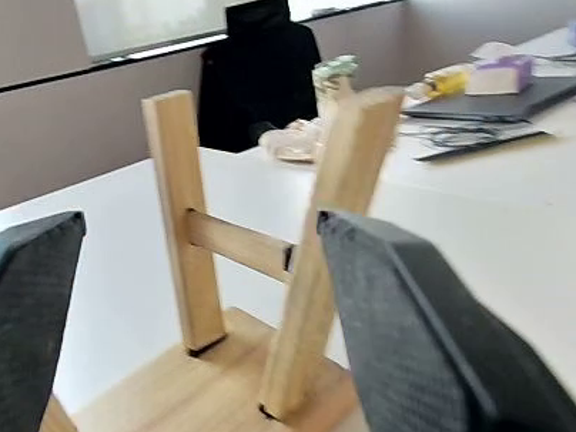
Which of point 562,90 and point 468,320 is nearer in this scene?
point 468,320

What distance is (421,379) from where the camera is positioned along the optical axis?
2.59 inches

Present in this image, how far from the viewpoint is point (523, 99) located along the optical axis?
2.450 feet

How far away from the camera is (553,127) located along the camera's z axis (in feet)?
2.087

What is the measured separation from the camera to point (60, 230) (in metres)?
0.085

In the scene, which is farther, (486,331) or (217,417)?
(217,417)

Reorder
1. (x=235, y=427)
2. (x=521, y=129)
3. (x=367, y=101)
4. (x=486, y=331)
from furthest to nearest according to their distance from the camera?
1. (x=521, y=129)
2. (x=235, y=427)
3. (x=367, y=101)
4. (x=486, y=331)

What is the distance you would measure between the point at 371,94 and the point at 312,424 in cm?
18.1

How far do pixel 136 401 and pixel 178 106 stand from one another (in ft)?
0.622

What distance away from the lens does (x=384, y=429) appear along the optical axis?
7.6 centimetres

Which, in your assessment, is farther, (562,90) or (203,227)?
(562,90)

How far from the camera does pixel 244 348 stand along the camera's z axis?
30.6 cm

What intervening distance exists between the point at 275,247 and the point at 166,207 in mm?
80

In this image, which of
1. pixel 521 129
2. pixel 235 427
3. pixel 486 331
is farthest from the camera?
pixel 521 129

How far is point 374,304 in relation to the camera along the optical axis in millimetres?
78

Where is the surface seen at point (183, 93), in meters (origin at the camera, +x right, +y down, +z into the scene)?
(-0.063, -0.074, 0.252)

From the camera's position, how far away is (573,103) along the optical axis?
0.712 m

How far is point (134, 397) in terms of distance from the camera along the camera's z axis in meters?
0.275

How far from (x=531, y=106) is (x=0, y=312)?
2.594 ft

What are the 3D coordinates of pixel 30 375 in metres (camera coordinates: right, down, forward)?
(-0.044, 0.028, 0.070)

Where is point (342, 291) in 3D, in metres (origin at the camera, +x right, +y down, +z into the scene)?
(0.011, 0.016, 0.094)

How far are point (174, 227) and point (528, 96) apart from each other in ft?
2.281
